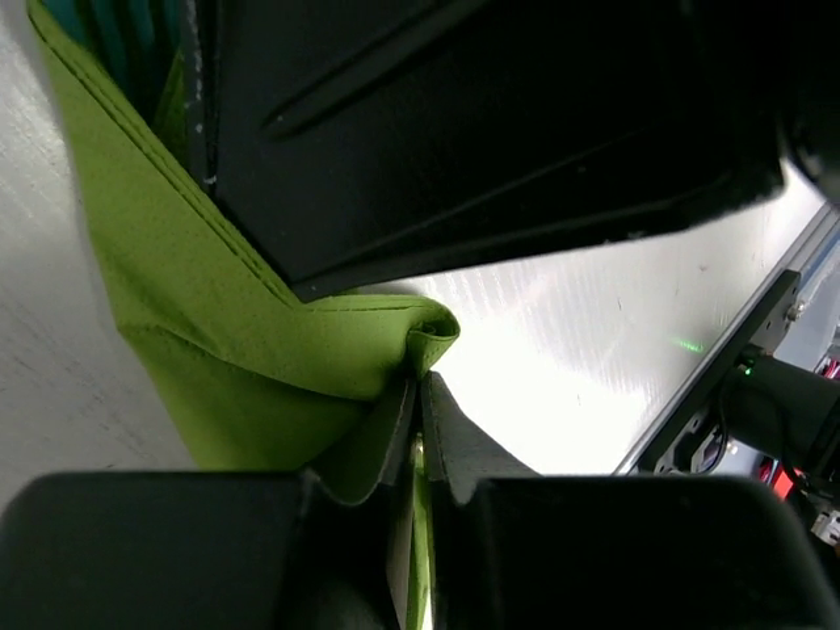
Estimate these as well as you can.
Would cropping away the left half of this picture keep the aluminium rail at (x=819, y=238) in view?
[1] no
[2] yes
[2] yes
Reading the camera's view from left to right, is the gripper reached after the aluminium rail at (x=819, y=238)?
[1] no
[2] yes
[1] no
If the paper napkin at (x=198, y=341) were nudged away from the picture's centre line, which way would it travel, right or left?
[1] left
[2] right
[1] left
